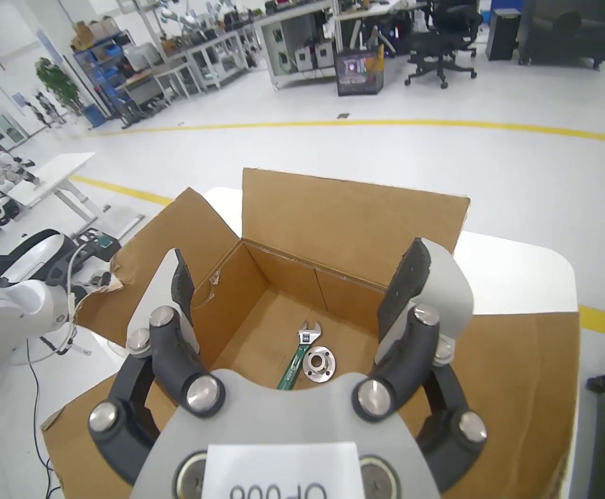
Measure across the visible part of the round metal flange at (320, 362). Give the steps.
Real span ≈ 5.7 cm
Endpoints: (306, 377), (331, 352)
Span in the image = √((331 - 306)² + (377 - 352)²) = 35 px
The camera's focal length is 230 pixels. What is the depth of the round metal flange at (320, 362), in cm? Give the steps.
Depth = focal length · real span / span in the image = 230 · 5.7 / 35 = 37.5 cm
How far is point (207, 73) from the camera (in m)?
3.97
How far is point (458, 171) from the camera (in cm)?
141.6
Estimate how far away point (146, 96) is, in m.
3.91
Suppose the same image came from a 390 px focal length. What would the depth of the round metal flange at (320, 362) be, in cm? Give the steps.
Depth = focal length · real span / span in the image = 390 · 5.7 / 35 = 63.5 cm
